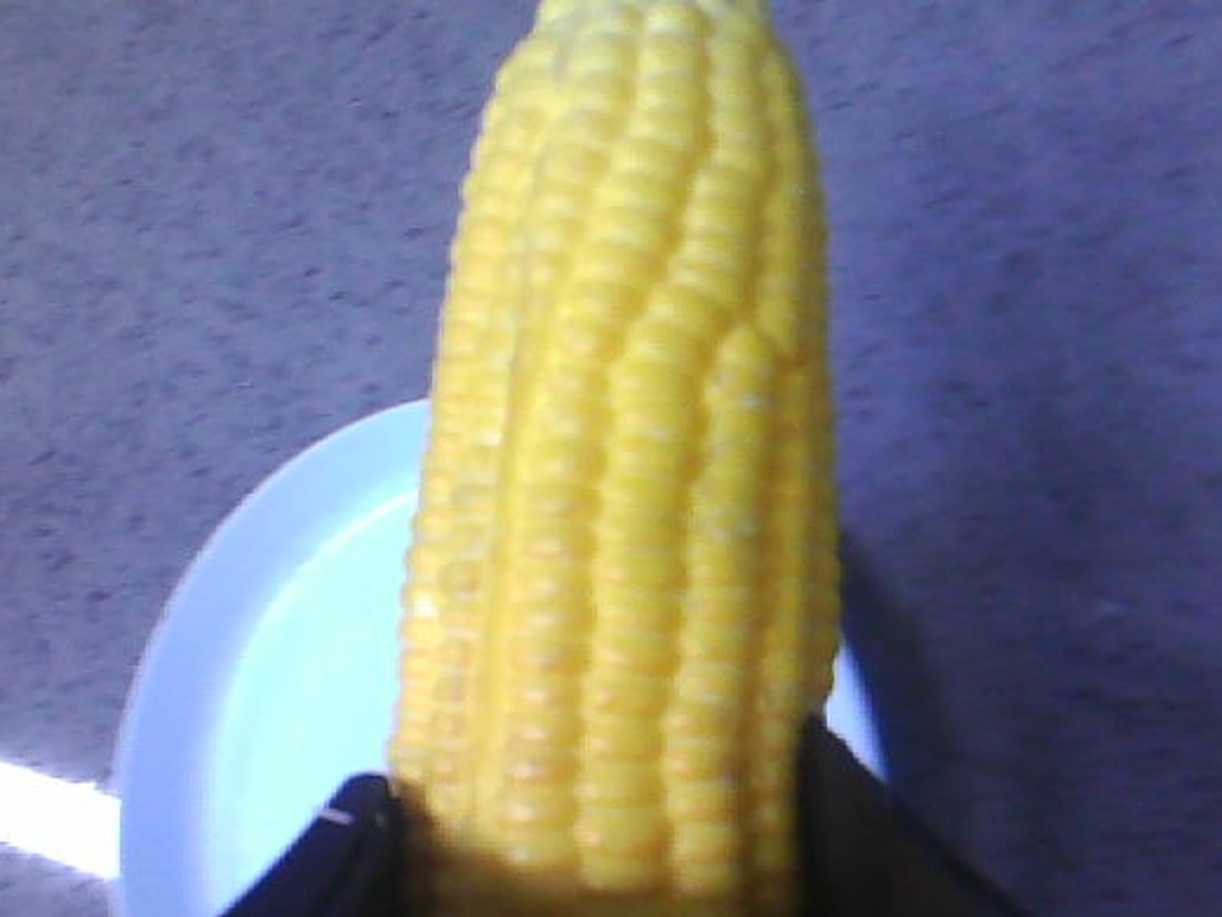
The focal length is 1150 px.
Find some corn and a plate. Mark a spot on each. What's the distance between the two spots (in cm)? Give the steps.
Corn: at (621, 593), depth ≈ 10.0 cm
Plate: at (266, 687), depth ≈ 28.8 cm
Offset in the image plane ≈ 8.8 cm
Depth offset = 28.8 − 10.0 = 18.8 cm
Distance = √(offset in the image plane² + depth offset²) = √(8.8² + 18.8²) = 20.8 cm
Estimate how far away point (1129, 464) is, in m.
0.22
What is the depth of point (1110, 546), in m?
0.22
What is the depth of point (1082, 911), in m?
0.20
